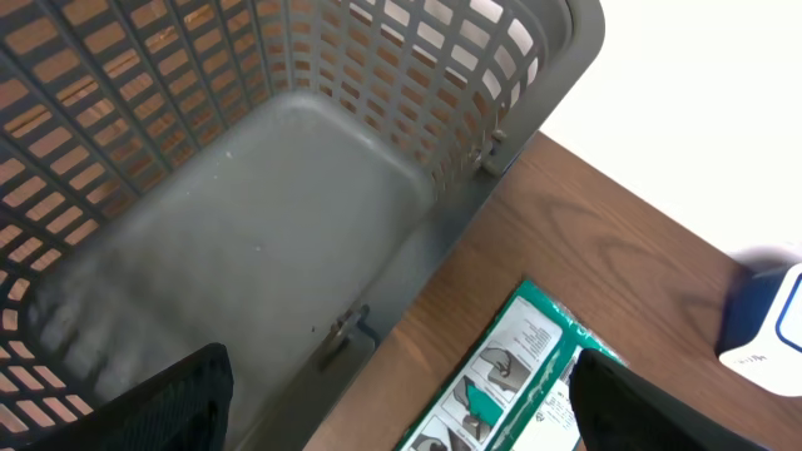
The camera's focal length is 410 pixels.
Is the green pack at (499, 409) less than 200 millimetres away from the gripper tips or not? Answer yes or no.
no
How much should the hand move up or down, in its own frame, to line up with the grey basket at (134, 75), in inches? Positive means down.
-1.5
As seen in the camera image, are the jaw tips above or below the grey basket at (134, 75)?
below
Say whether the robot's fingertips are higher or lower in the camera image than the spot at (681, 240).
lower
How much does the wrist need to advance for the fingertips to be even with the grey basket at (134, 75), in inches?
10.3
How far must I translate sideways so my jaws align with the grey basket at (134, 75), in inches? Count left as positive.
+8.2
